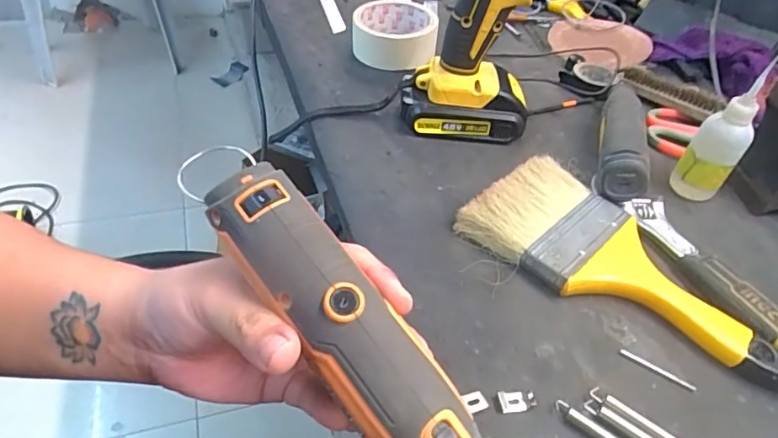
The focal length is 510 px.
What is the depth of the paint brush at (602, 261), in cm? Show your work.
Opposite edges: (479, 193), (749, 354)
Physical size across the view ≈ 22.4 cm
Size in pixels = sqrt((749 - 479)^2 + (354 - 193)^2) = 314 px
Distance from the camera = focal length * physical size / size in pixels = 510 * 22.4 / 314 = 36.4 cm
